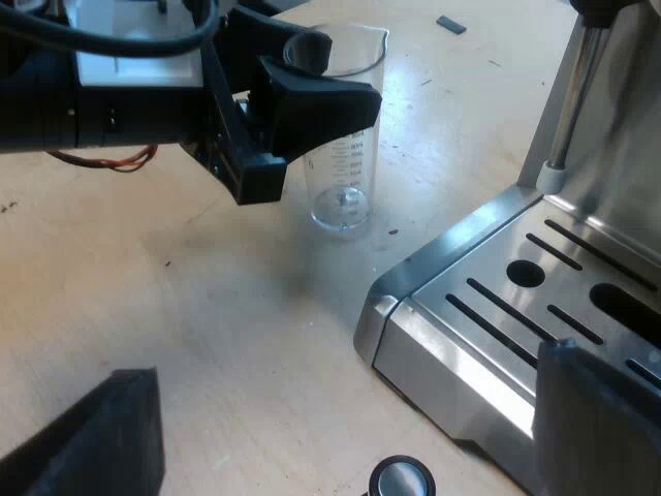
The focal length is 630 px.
Query: At what distance from the camera does the point at (x=150, y=382) appear? In m, please. Answer in a sentence.
Result: From where the picture was taken, the point at (x=150, y=382) is about 0.102 metres away.
Query: Say the depth of the point at (x=482, y=185). In m, please. Answer in a sentence.
Result: The point at (x=482, y=185) appears at a camera distance of 0.452 metres.
Query: how far away is the point at (x=307, y=150) from the camera in this shot
In m, please. Answer in a sentence.
Result: Seen from the camera, the point at (x=307, y=150) lies at a depth of 0.306 metres.
Query: What's the z-distance of the point at (x=259, y=235) from the camera? In m, please. Answer in a sentence.
Result: Measured from the camera, the point at (x=259, y=235) is 0.423 metres away.
Query: Say the depth of the point at (x=11, y=288). In m, please. Answer in a sentence.
Result: From the viewpoint of this photo, the point at (x=11, y=288) is 0.395 metres away.
Query: I'd like to know which is nearer the camera: the point at (x=591, y=106) or the point at (x=316, y=154). Answer in a sentence.
Result: Weighing the point at (x=591, y=106) against the point at (x=316, y=154) for camera distance, the nearer is the point at (x=591, y=106).
